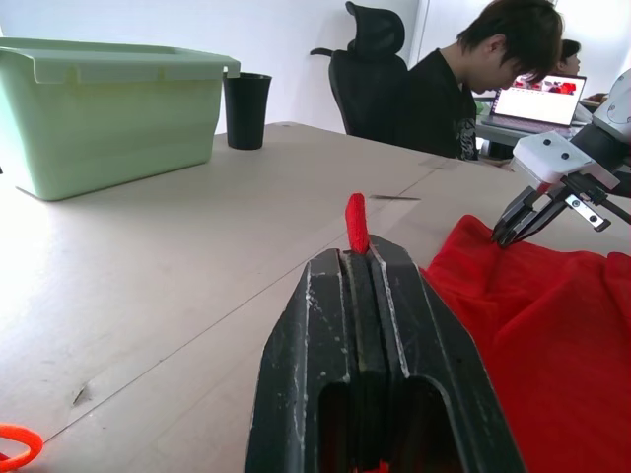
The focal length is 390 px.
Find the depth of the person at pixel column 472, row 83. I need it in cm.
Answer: Approximately 98.4 centimetres.
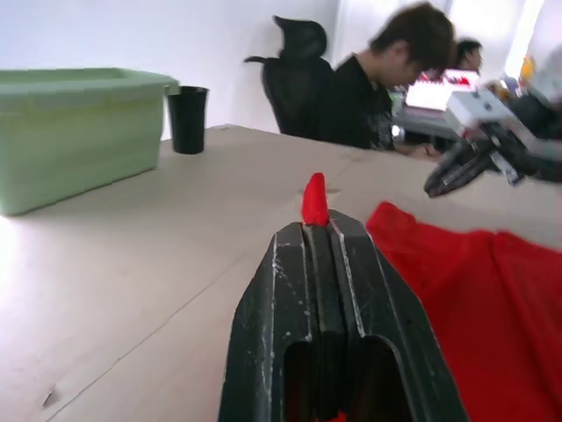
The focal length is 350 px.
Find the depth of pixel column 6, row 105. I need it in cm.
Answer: Approximately 31.3 centimetres.
